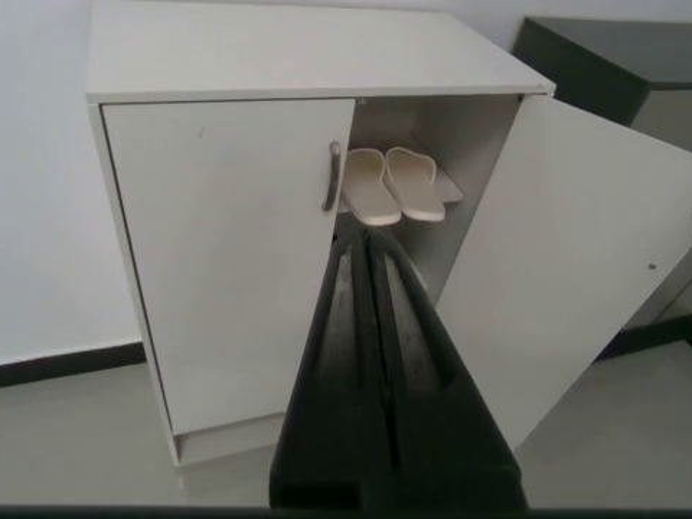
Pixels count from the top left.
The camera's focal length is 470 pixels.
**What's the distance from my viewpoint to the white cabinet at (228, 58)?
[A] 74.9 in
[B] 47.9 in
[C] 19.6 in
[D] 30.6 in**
C

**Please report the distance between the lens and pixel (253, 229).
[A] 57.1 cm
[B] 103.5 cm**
A

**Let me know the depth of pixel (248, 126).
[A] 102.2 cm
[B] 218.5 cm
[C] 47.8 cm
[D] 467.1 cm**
C

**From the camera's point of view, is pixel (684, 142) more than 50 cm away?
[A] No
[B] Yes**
B

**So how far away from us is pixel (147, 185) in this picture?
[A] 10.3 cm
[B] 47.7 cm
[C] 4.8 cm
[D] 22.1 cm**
B

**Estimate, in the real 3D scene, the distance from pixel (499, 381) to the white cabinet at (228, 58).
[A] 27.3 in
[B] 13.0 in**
A

